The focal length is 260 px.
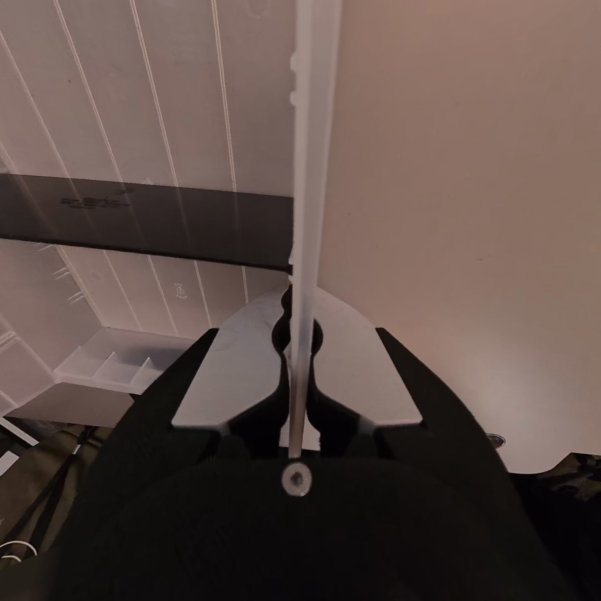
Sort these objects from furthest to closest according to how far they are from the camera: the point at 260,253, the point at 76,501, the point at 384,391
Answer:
1. the point at 260,253
2. the point at 384,391
3. the point at 76,501

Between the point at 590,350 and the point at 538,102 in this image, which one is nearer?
the point at 538,102

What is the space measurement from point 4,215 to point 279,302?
0.415 feet

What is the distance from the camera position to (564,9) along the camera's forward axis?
0.090m

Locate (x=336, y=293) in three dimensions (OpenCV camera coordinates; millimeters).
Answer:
(25, -5, 177)

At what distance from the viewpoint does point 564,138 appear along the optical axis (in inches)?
4.37

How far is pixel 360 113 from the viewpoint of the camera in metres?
0.116

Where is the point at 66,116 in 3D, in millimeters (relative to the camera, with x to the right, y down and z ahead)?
(-121, -96, 133)

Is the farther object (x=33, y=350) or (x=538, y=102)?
(x=33, y=350)

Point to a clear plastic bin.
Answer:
[145,112]

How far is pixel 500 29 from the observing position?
0.095m

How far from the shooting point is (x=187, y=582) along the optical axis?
3.9 centimetres

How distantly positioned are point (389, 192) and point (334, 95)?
5.1 centimetres

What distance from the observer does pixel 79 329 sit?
0.210 m

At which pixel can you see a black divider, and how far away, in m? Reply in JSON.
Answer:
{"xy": [145, 224], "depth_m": 0.112}

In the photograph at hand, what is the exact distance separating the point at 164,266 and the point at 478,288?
0.210 m

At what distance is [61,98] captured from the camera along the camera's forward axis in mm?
129

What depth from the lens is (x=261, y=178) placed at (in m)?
0.138

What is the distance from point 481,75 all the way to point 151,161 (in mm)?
160
